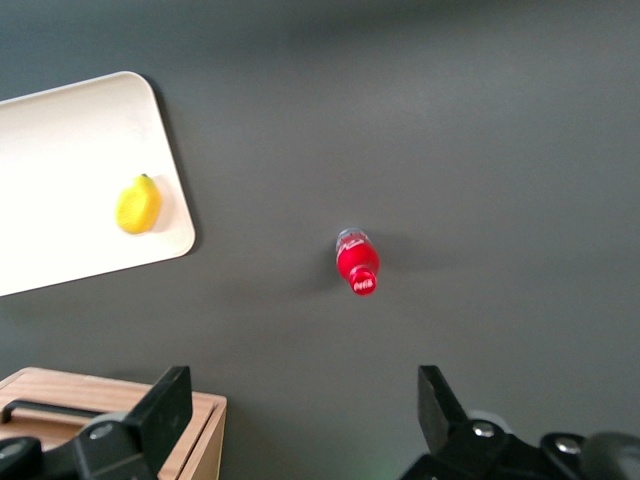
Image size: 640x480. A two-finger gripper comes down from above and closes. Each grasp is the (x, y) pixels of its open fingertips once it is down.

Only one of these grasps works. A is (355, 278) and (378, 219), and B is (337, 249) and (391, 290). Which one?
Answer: B

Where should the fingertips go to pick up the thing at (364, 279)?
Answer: [[337, 274], [381, 260]]

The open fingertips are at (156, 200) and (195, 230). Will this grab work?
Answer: No

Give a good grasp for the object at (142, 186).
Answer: [[111, 198], [170, 213]]

